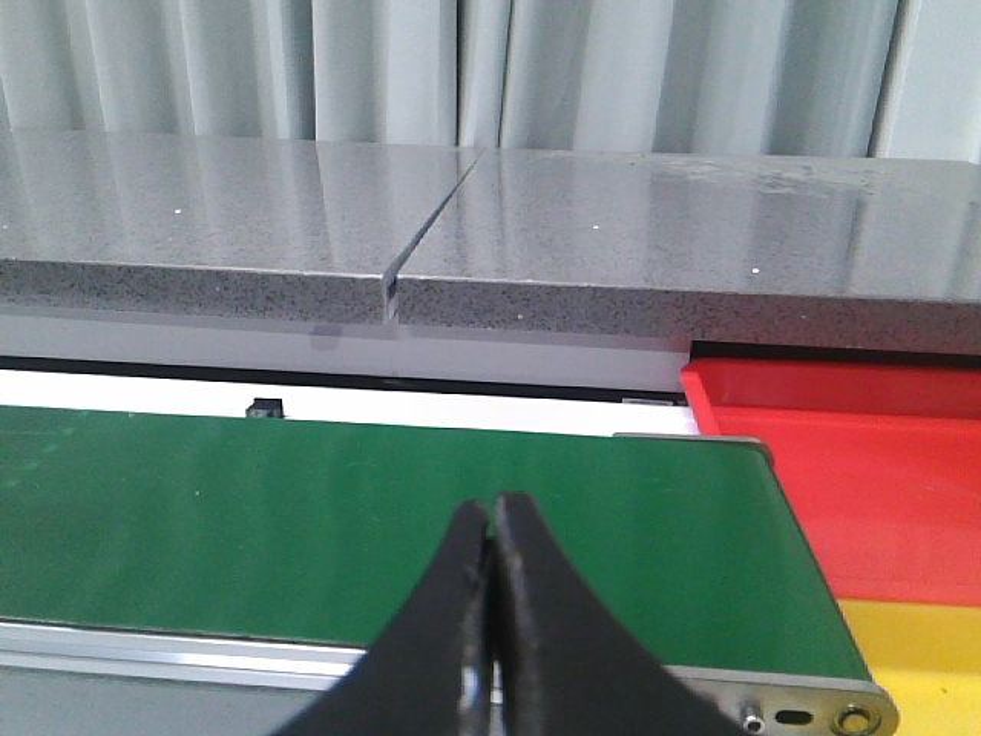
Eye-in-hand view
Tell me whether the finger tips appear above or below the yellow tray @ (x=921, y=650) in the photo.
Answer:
Above
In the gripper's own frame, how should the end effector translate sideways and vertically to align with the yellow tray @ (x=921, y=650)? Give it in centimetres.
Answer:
Right by 18.8 centimetres / down by 17.1 centimetres
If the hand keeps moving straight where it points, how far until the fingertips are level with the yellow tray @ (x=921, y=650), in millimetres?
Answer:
Roughly 171 millimetres
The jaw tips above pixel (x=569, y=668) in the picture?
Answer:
Yes
